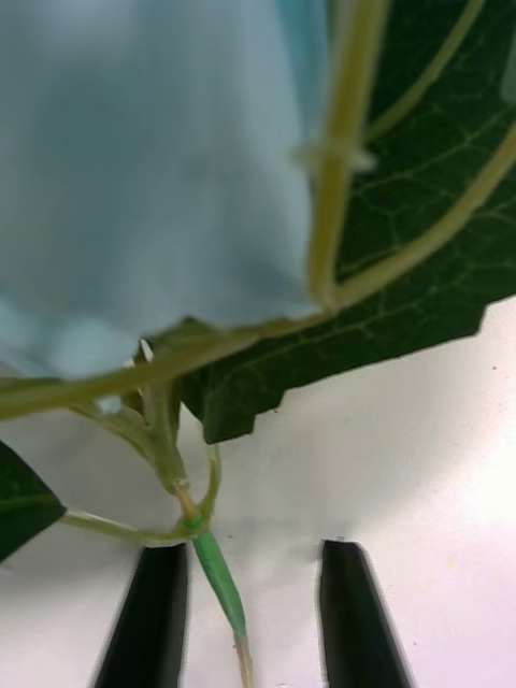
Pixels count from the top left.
Guess how far the green stem at [218, 570] is from the lens. No need to be exact.
=> 103 mm
How far off is the spot at [280, 588] from whoever took this picture? No need to be exact.
=> 109 mm
How far is the spot at [442, 438] from where the picture was taken? No need to be exact.
=> 105 mm
